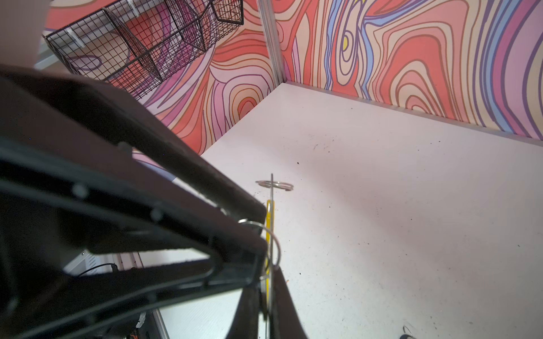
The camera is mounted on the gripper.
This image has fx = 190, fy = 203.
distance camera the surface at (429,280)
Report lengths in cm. 29.2 cm
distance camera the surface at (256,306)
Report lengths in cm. 6.9 cm
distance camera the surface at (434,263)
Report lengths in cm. 30.3 cm
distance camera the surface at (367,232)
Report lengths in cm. 35.7 cm
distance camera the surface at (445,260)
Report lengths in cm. 30.1 cm
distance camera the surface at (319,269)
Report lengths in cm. 34.4 cm
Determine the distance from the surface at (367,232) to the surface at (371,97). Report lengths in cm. 41.0 cm
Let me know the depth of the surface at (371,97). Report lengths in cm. 57.9 cm
